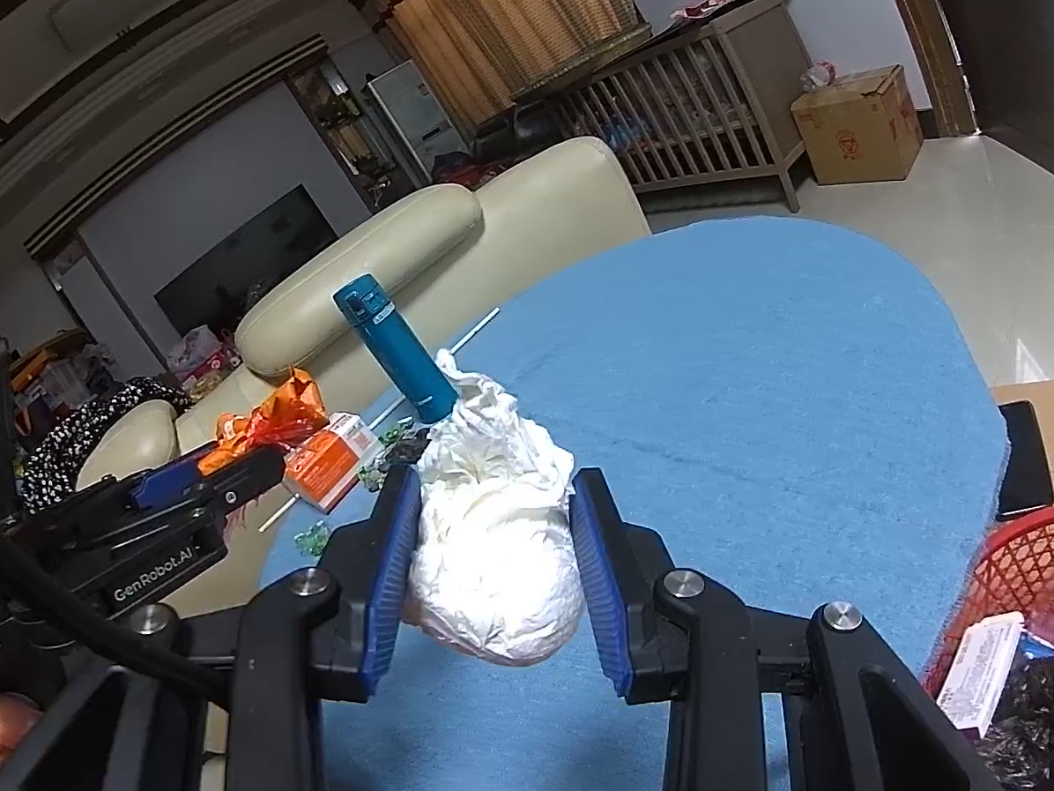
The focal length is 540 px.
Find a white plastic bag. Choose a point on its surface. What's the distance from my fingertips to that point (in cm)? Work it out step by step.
Where the fingertips would meet: pixel (493, 485), depth ≈ 12.9 cm
White plastic bag: pixel (496, 587), depth ≈ 9.7 cm
Forward = object depth − fingertip depth = 9.7 − 12.9 = -3.2 cm
Right of the fingertips ≈ 0.0 cm
Down from the fingertips ≈ 1.2 cm
Total distance = √(forward² + right² + down²) = √((-3.2)² + 0.0² + 1.2²) = 3.4 cm
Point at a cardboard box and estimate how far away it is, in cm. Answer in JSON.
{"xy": [858, 126], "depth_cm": 161.9}
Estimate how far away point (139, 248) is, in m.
3.786
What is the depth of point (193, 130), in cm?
388.1
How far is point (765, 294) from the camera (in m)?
0.542
